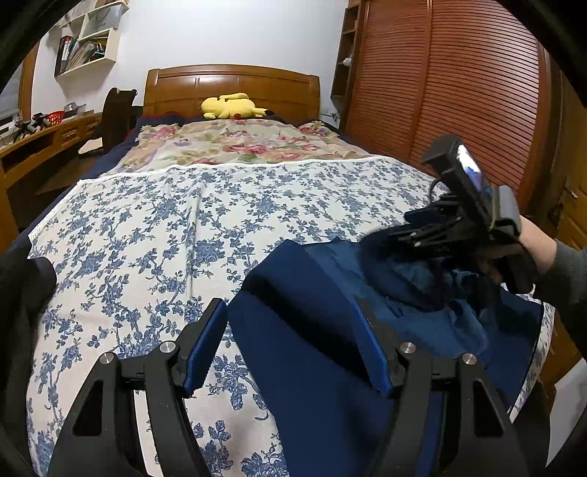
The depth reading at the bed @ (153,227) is 13.0 inches.
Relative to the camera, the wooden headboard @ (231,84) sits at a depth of 51.8 inches.
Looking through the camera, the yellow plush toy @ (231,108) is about 50.3 inches away.
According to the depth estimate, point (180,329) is 7.9 inches from the camera.
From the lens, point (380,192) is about 24.0 inches away.
